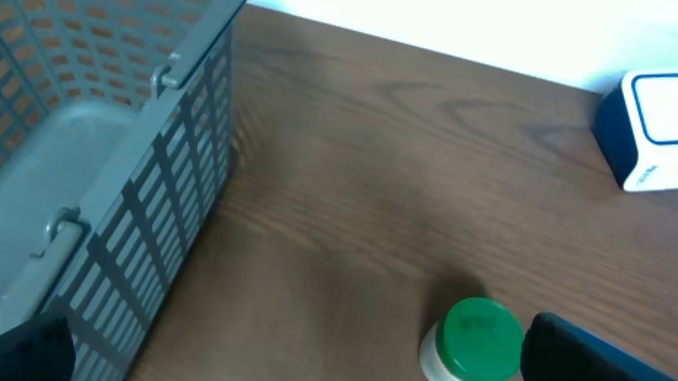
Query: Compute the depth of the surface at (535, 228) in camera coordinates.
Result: I'd say 21.6 in.
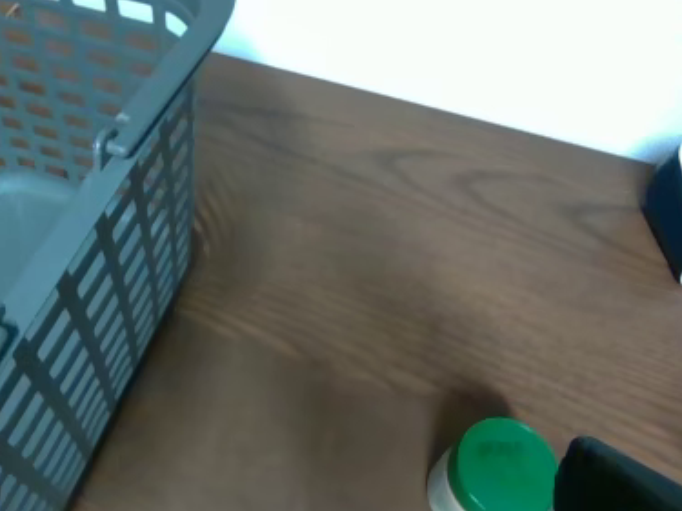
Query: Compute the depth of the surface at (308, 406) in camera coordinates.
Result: I'd say 18.9 in.
